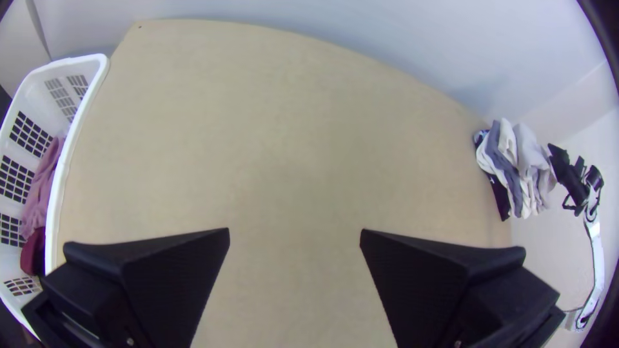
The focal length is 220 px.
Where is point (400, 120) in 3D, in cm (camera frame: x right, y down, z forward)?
(22.3, -12.0, 41.8)

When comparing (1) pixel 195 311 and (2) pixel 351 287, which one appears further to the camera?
(2) pixel 351 287

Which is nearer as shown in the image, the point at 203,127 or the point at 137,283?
the point at 137,283

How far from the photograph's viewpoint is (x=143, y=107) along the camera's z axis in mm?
272

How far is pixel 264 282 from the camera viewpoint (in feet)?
0.854

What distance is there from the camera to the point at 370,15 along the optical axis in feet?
1.201

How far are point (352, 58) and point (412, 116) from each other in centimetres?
18.8

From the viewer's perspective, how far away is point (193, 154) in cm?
27.9

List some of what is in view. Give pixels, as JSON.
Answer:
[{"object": "basket", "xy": [65, 156]}]

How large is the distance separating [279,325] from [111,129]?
0.373 m

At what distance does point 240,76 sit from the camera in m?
0.334

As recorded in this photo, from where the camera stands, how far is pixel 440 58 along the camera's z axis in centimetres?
45.0

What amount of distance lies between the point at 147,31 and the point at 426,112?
0.664m

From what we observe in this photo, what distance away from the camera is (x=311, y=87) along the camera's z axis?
14.56 inches

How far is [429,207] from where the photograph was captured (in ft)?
1.241

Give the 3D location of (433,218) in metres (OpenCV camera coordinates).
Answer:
(0.279, 0.080, 0.376)

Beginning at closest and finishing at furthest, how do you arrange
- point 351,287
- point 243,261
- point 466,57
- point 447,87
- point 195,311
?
point 195,311, point 243,261, point 351,287, point 466,57, point 447,87

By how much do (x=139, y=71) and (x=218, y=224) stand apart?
0.978 ft
